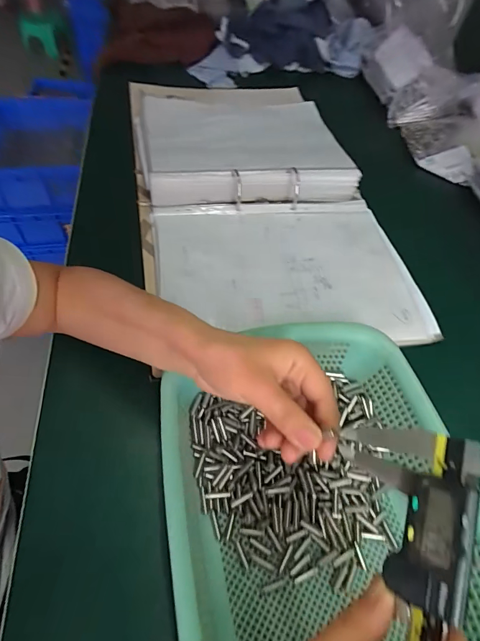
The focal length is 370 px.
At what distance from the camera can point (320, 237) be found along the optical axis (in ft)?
1.64

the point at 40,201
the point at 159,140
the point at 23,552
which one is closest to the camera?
the point at 23,552

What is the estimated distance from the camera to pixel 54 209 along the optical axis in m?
0.86

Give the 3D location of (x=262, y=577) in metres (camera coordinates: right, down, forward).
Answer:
(0.017, 0.201, 0.292)

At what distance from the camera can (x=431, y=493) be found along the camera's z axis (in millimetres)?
176

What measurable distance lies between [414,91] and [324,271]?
55.1cm

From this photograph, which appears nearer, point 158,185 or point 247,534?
point 247,534

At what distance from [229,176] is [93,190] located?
26.87 inches

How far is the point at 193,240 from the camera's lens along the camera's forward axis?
1.548 feet

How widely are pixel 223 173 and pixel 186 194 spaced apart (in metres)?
0.06

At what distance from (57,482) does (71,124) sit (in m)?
0.93

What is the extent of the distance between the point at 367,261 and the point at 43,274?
375mm

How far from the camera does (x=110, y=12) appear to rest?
100.1cm

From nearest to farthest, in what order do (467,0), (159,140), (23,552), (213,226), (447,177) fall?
1. (23,552)
2. (213,226)
3. (159,140)
4. (447,177)
5. (467,0)

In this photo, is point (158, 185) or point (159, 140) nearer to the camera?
point (158, 185)

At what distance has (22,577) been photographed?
1.122ft

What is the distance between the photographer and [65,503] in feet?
1.21

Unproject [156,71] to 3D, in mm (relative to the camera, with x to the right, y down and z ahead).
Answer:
(-186, -557, 834)

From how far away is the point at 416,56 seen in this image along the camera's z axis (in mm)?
761

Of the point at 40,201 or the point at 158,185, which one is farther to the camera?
the point at 40,201

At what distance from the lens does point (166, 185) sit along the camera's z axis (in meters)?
0.50

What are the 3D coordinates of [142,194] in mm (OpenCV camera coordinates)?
(-148, -190, 561)

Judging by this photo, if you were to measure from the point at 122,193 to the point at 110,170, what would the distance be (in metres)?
0.07
